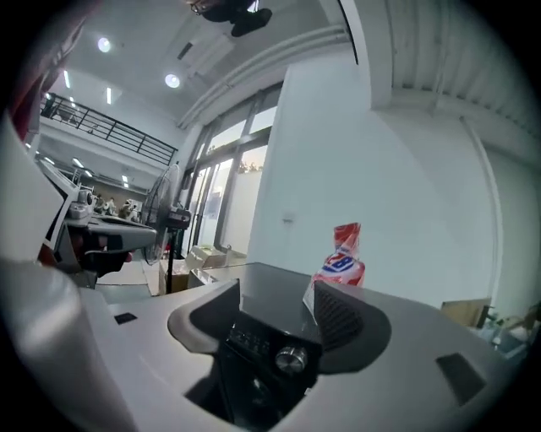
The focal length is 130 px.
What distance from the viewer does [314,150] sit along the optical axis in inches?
45.33

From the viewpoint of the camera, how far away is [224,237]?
208.5 cm

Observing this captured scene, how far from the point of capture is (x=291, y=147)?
130.7 cm

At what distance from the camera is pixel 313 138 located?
46.78 inches

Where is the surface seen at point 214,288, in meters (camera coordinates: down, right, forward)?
(0.045, -0.037, 0.070)

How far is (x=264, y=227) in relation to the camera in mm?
1270

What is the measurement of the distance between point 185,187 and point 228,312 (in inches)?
174.06

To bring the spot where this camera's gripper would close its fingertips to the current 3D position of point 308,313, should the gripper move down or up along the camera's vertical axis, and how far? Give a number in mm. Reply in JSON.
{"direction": "down", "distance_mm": 216}

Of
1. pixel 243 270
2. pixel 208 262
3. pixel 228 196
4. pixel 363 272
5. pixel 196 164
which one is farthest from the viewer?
pixel 196 164

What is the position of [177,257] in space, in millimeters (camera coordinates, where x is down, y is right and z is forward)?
(1028, -2420, 2741)

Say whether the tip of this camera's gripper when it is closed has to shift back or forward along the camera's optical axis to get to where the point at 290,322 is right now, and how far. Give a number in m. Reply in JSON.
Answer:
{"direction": "forward", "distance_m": 0.148}

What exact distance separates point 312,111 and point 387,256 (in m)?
1.701

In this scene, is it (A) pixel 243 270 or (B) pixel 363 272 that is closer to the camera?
(B) pixel 363 272

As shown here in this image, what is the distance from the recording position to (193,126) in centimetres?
362.4

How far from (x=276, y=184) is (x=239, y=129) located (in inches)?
89.53

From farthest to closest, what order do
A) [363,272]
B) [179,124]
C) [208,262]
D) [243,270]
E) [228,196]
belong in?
[179,124] > [228,196] > [208,262] > [243,270] > [363,272]

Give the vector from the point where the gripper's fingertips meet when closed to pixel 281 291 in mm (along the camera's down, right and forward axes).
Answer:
(229, 41, 339)

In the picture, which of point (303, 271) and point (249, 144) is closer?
point (303, 271)

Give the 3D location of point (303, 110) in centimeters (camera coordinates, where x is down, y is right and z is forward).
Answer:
(-138.6, 39.8, 133.3)

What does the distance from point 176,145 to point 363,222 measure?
19.239 feet

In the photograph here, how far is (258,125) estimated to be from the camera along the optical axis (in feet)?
7.487

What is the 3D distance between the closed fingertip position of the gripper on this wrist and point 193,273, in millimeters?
500

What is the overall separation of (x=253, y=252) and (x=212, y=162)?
2.709 metres

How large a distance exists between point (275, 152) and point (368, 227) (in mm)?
1237

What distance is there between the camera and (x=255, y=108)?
2.497 m

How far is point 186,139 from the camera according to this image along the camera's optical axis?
3.566m
